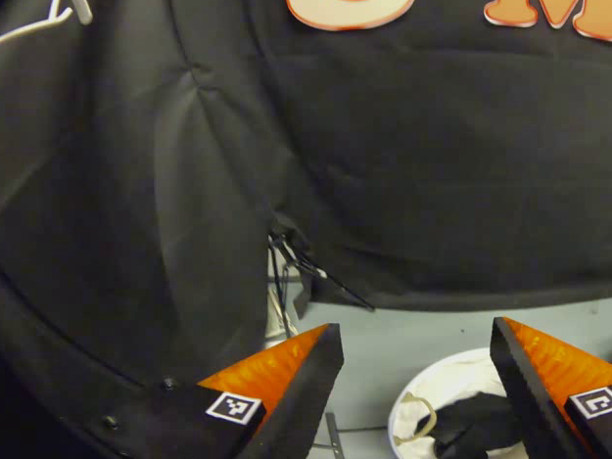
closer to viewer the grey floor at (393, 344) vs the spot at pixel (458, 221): The spot at pixel (458, 221).
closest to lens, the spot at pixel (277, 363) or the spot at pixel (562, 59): The spot at pixel (277, 363).
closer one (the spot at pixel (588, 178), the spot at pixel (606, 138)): The spot at pixel (606, 138).
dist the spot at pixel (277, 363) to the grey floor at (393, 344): 43.0 inches.
